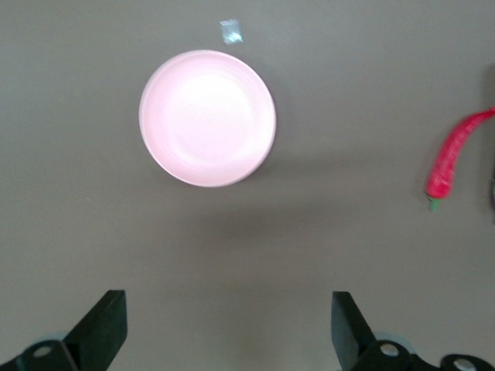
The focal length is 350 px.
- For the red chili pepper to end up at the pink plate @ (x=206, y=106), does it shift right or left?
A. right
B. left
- B
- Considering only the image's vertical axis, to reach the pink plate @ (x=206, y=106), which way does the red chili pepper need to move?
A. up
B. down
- A
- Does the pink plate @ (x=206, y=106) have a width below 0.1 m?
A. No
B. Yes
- A
